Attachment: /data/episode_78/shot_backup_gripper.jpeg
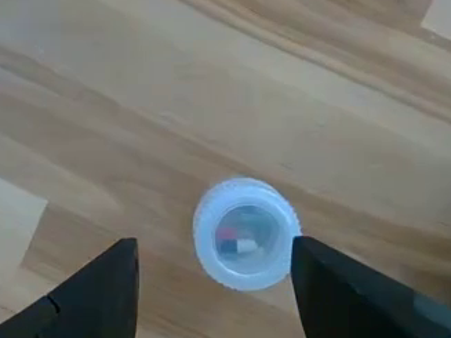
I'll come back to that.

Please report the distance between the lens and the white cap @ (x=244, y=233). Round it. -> 18 centimetres.
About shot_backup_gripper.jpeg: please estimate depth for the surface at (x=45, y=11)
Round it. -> 19 centimetres.
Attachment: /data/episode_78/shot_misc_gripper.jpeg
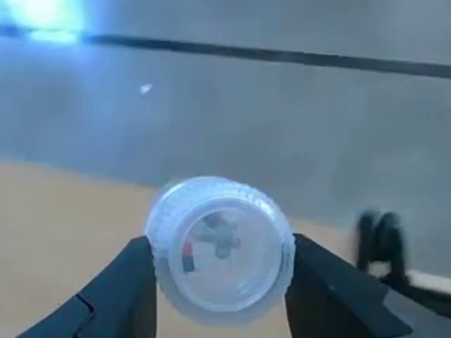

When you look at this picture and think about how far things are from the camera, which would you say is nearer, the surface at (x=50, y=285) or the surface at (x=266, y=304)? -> The surface at (x=266, y=304).
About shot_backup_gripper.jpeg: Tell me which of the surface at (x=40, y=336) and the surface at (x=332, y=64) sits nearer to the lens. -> The surface at (x=40, y=336).
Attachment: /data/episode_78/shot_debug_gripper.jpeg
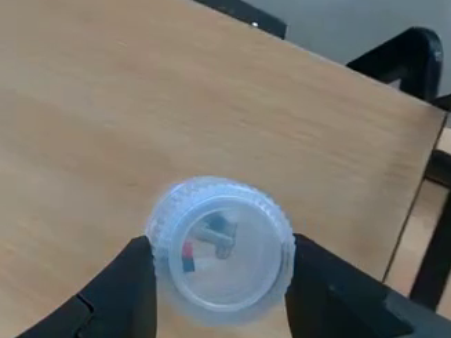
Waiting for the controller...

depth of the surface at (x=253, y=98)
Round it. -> 18 centimetres.
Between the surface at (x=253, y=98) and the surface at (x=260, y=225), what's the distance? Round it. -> 9 centimetres.
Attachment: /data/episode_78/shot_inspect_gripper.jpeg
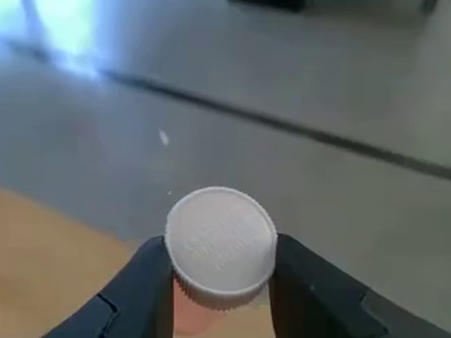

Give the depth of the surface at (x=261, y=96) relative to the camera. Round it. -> 213 centimetres.
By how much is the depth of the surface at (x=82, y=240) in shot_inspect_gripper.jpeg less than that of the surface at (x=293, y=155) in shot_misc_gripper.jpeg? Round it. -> 135 centimetres.
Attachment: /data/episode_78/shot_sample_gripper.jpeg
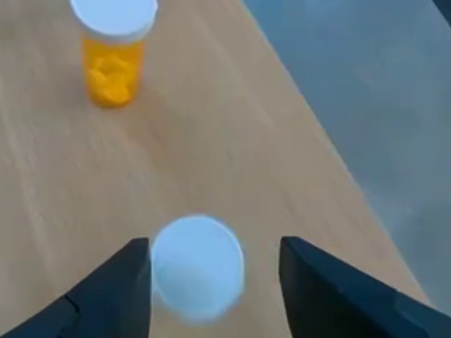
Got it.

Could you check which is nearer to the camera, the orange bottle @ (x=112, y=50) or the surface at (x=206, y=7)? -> The orange bottle @ (x=112, y=50).
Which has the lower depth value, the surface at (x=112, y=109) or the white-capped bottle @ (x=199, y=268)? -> The white-capped bottle @ (x=199, y=268).
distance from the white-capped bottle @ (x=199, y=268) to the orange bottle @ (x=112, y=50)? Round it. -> 8 centimetres.
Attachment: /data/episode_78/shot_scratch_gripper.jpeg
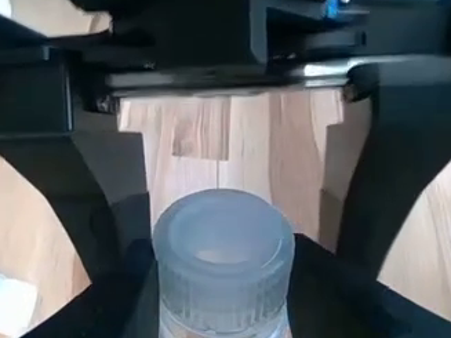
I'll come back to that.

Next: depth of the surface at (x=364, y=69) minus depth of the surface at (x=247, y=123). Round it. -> -26 centimetres.
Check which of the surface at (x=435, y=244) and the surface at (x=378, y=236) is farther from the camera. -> The surface at (x=435, y=244).
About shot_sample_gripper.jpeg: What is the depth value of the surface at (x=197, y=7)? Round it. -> 21 centimetres.
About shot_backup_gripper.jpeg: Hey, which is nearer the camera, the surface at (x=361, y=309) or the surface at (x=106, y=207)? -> The surface at (x=361, y=309).
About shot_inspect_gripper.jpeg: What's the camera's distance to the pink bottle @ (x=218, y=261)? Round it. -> 9 centimetres.
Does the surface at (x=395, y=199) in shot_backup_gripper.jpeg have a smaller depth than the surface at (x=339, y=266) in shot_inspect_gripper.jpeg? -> Yes.
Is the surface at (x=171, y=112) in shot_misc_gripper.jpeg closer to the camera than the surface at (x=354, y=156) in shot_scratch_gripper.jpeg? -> No.
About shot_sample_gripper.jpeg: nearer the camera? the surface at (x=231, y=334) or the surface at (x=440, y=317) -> The surface at (x=440, y=317).
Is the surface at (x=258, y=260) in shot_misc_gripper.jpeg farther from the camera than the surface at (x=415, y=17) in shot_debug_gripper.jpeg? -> No.
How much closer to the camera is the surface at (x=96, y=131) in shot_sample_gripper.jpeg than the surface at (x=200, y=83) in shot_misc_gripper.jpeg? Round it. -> 176 centimetres.
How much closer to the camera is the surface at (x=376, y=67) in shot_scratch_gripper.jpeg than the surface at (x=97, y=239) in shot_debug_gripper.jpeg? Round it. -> 6 centimetres.
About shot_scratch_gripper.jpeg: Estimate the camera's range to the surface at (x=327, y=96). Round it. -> 40 centimetres.
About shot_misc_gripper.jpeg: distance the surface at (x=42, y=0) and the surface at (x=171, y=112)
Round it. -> 127 centimetres.
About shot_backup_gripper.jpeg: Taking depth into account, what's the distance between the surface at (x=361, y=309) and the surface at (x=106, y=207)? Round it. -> 13 centimetres.
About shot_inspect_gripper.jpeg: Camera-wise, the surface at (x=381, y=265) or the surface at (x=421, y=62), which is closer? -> The surface at (x=381, y=265).
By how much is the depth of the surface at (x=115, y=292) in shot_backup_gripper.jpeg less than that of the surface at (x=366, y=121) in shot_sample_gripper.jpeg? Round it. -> 136 centimetres.
